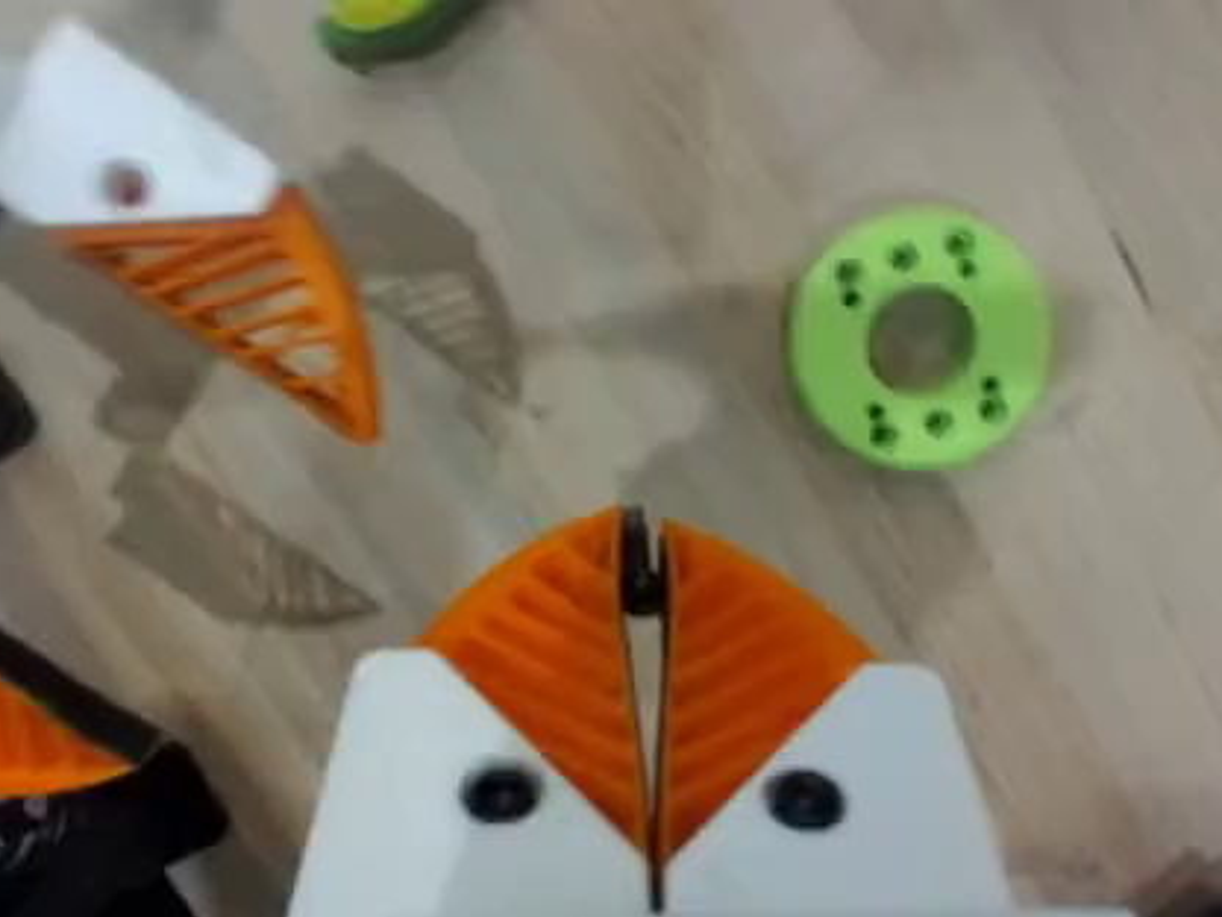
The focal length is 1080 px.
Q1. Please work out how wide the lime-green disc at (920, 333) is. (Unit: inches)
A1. Approximately 3.4 in.

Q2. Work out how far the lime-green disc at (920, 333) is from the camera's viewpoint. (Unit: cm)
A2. Approximately 38.4 cm.

